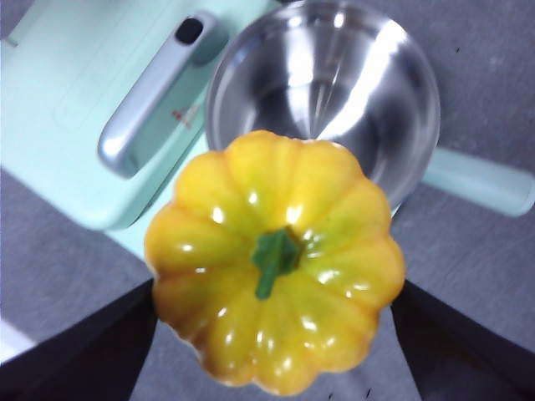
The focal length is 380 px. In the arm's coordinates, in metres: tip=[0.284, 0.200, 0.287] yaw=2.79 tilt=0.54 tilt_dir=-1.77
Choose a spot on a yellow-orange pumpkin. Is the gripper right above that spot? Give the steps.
Yellow-orange pumpkin: at (276, 258)
Where the gripper would land: (277, 289)
Error right in the image ≈ 0.002 m
Error up in the image ≈ 0.010 m
Image right, in the arm's axes = (cos(yaw), sin(yaw)) = (cos(2.79), sin(2.79)) = (-0.939, 0.344)
Image up, in the arm's axes = (-sin(yaw), cos(yaw)) = (-0.344, -0.939)
Move = error right × image right + error up × image up = 0.002 × (-0.939, 0.344) + 0.010 × (-0.344, -0.939) = (-0.005, -0.009) m
New position = tip + move = (0.284, 0.200) + (-0.005, -0.009) = (0.279, 0.191) m
Distance to move = √((-0.005)² + (-0.009)²) = 0.010 m
Lined up (within 0.02 m)? 0.010 < 0.02, so yes
